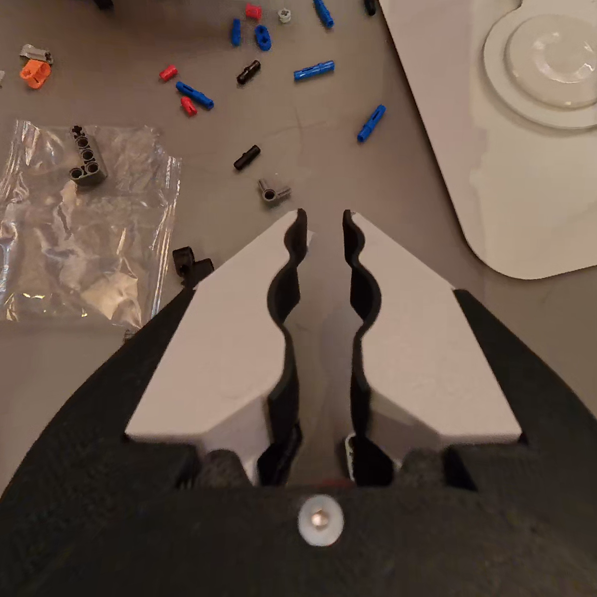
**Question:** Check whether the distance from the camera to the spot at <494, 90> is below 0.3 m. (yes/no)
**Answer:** yes

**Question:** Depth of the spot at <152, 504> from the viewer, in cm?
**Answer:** 5.6

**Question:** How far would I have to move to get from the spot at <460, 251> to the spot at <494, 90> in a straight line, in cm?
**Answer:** 9.5

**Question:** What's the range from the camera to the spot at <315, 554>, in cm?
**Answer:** 5.1

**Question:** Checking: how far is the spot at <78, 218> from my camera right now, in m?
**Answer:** 0.202

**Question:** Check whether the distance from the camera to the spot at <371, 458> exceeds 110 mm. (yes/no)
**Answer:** yes

